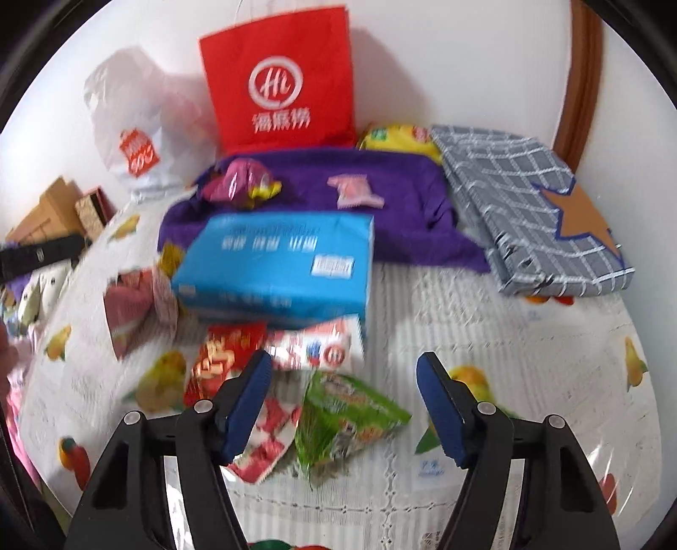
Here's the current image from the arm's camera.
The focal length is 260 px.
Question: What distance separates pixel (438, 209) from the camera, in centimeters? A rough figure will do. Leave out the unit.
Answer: 25

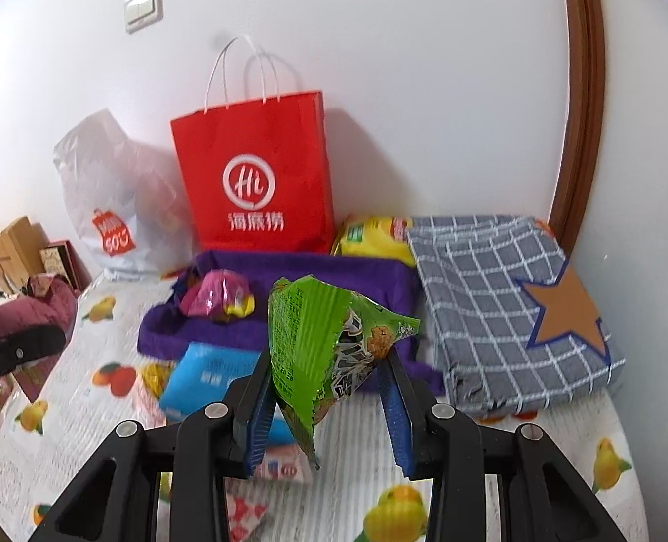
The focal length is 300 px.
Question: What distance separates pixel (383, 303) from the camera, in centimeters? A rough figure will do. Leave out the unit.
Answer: 41

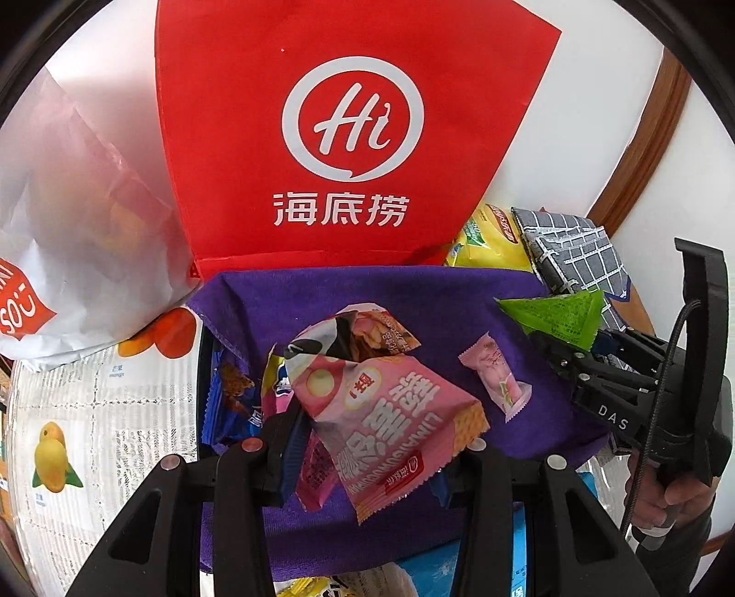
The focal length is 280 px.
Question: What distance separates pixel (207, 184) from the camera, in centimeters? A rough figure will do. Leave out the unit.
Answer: 14

